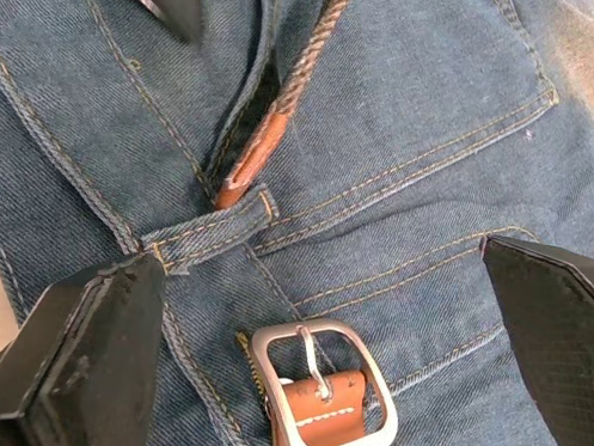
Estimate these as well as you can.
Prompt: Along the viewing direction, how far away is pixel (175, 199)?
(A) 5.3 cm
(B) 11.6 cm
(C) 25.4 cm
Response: B

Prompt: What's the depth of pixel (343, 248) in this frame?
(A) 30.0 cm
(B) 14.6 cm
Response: B

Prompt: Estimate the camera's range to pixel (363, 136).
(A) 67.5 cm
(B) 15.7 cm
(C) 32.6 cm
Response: B

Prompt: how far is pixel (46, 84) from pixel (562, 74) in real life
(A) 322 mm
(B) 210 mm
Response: B

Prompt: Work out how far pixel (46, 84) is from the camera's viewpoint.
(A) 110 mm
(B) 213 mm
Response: A

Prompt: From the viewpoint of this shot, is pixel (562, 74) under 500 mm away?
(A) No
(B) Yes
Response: B

